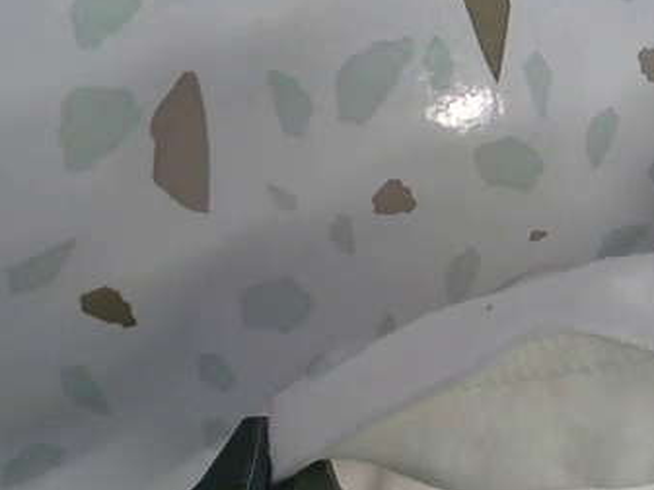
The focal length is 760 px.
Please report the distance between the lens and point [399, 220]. About 18 cm.
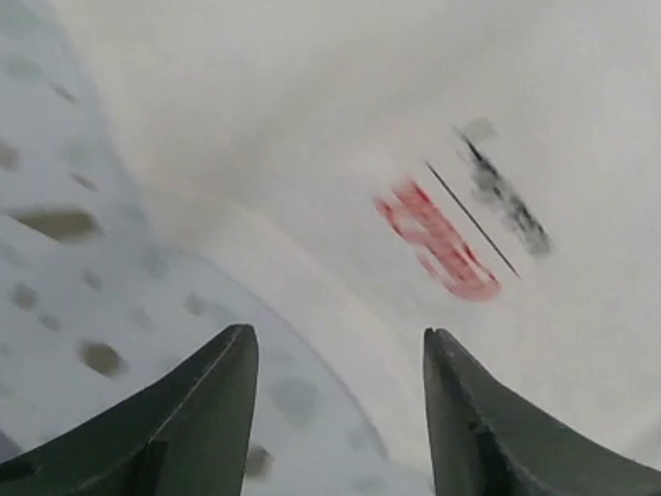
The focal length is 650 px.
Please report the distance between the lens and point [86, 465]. About 8 cm.
